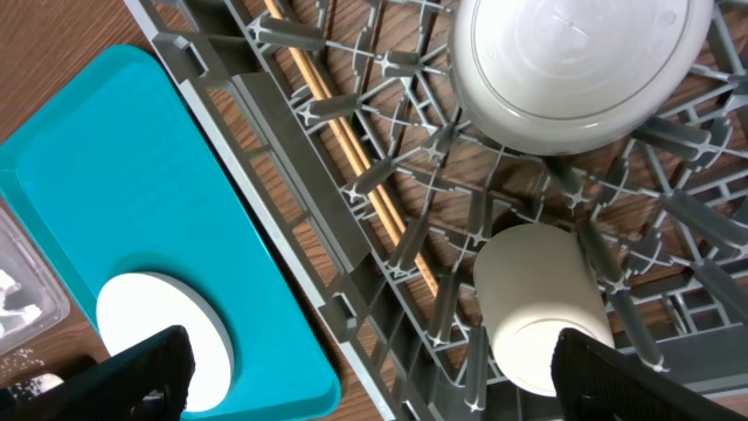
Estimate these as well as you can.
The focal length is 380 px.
1. How far is it from the fingertips to the white cup at (535, 287)?
1. 5.0 inches
2. 3.5 inches
1
